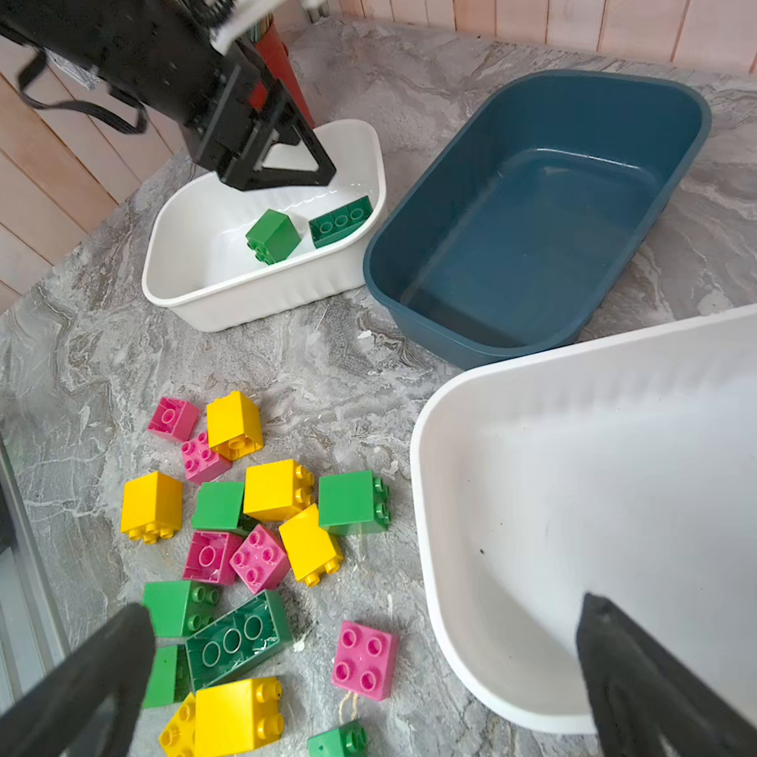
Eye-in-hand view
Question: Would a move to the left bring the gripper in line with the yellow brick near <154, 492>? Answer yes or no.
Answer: yes

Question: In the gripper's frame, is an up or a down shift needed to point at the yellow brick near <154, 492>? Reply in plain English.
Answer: To aim directly at the yellow brick near <154, 492>, the end effector must shift, in its own frame, down.

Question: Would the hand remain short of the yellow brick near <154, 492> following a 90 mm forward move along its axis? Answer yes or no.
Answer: yes

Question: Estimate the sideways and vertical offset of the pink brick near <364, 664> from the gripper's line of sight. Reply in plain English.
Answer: Aligning the claw with the pink brick near <364, 664> in the gripper's frame takes 5 mm right and 162 mm down.

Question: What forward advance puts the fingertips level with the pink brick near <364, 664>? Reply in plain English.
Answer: Projected onto the approach axis, the distance from the fingertips to the pink brick near <364, 664> comes to 91 mm.

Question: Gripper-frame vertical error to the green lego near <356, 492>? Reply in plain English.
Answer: In the gripper's own frame, the vertical correction needed to align with the green lego near <356, 492> is 102 mm down.

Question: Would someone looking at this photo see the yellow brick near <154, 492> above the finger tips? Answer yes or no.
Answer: Yes.

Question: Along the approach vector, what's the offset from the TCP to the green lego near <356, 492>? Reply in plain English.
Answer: Along the tool axis, the green lego near <356, 492> sits beyond the tool tip by 161 mm.

